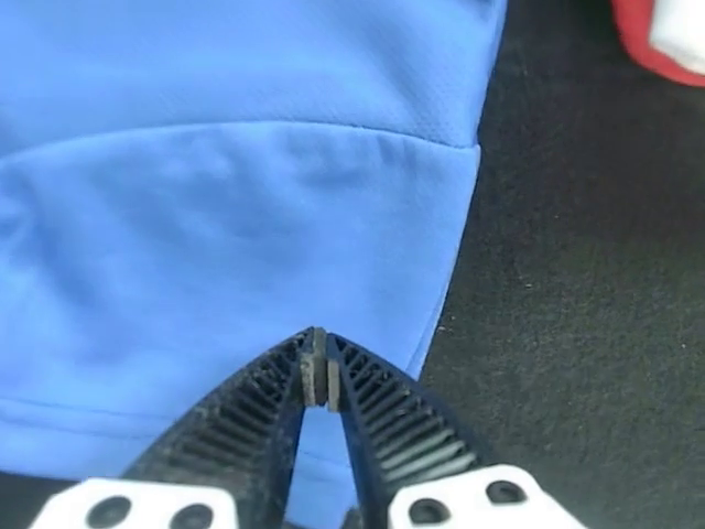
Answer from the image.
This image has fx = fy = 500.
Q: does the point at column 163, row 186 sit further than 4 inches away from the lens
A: Yes
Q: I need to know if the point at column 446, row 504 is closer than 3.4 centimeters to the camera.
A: No
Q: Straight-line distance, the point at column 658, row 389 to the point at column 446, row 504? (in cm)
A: 11.7 centimeters
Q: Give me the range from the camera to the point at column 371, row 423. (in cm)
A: 9.5 centimeters
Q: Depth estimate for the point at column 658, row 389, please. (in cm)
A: 15.7 centimeters
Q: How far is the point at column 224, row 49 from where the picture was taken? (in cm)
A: 13.8 centimeters
